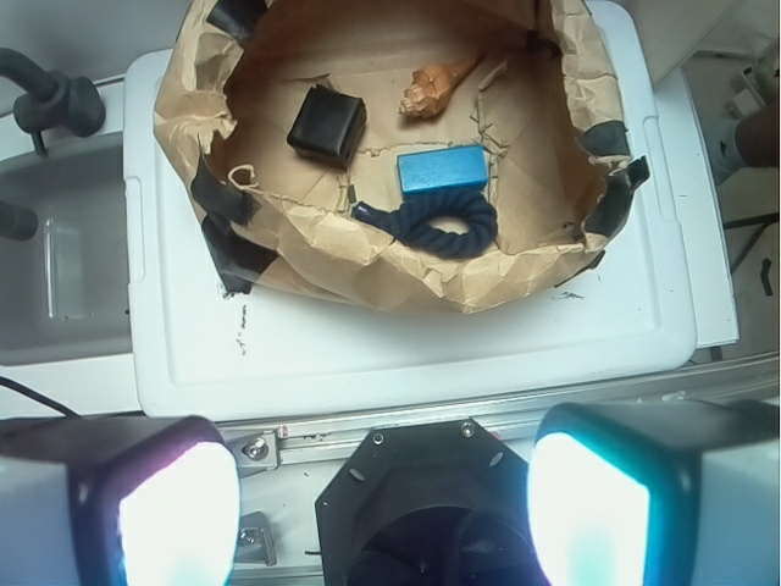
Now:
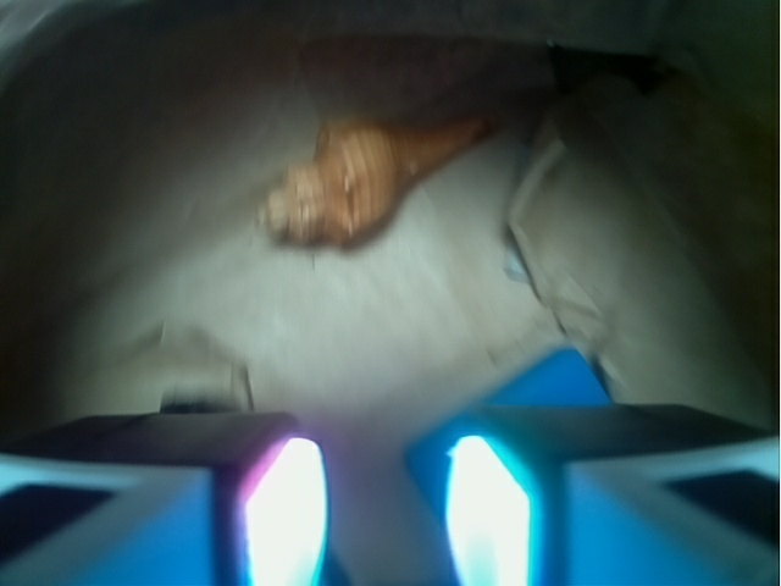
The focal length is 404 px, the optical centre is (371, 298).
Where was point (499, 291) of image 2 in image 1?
[463, 121]
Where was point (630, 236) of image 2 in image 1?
[530, 122]
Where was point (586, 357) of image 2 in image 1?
[487, 160]
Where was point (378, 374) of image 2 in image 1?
[399, 131]
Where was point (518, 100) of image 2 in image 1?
[508, 49]
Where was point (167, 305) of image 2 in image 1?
[327, 73]
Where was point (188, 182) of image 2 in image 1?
[358, 27]
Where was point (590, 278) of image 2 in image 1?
[504, 131]
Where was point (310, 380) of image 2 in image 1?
[371, 122]
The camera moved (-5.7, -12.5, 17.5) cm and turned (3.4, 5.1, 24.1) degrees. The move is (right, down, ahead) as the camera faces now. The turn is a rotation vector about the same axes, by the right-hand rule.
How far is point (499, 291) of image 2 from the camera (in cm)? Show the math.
In image 1: (463, 121)
Lens distortion: small
Without the rotation = (463, 121) rotated by (-3.4, -5.1, -24.1) degrees = (353, 136)
Disparity in y = 136 − 291 = -155 px
Pixels from centre = 136 − 298 = -162 px
Depth = (focal length × move down − pixels from centre × move ahead) / disparity = (404 × (-12.5) − (-162) × 17.5) / (-155) = (-5050 − (-2835)) / (-155) = -2215 / (-155) = 14.3 cm
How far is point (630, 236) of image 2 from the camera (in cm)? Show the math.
In image 1: (530, 122)
Lens distortion: too large to triangulate
Depth ≈ 13.5 cm
